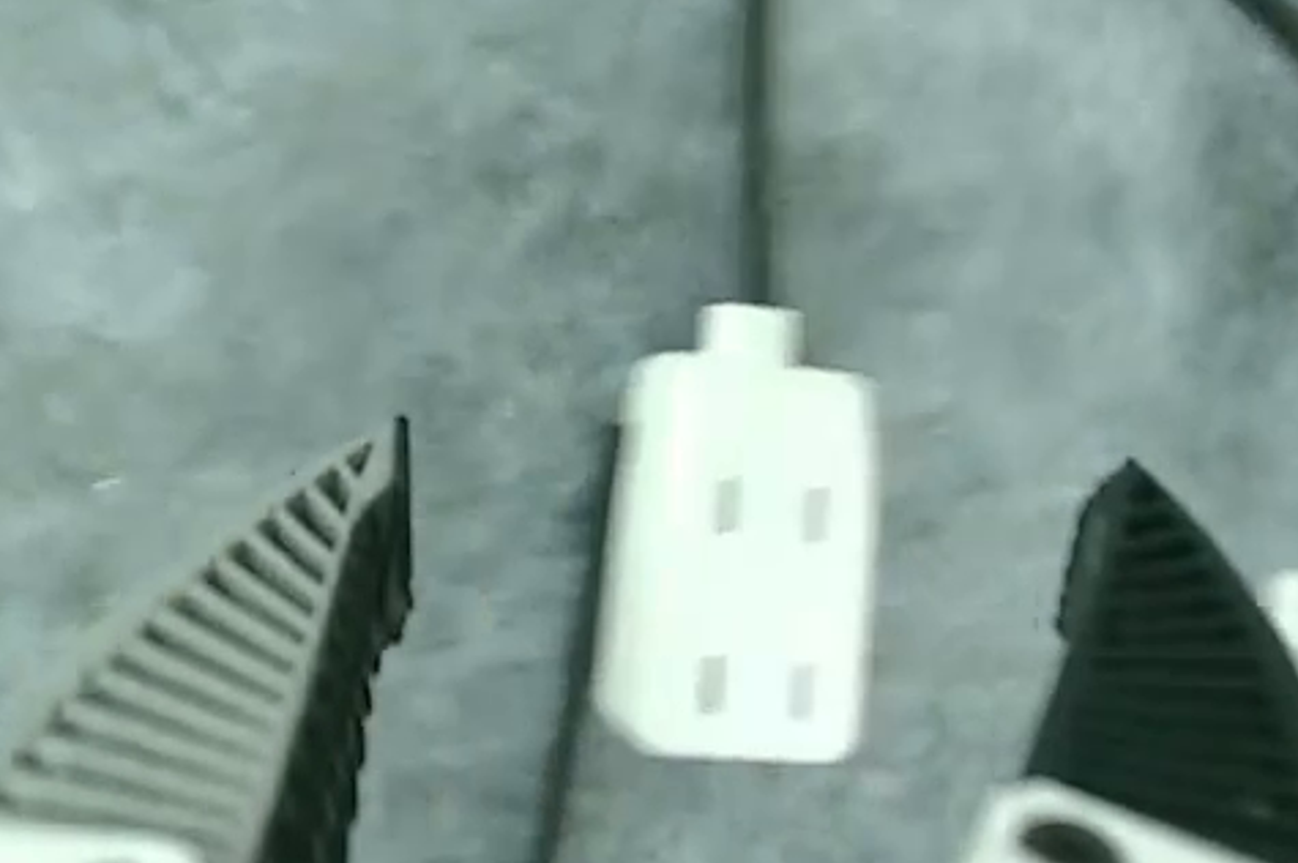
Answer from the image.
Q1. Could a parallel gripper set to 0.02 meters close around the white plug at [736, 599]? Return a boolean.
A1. False

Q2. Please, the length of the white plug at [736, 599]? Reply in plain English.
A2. A ruler laid along the white plug at [736, 599] would read about 0.056 meters.

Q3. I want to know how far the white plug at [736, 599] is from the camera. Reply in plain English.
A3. The distance between the camera and the white plug at [736, 599] comes out to 0.150 meters.

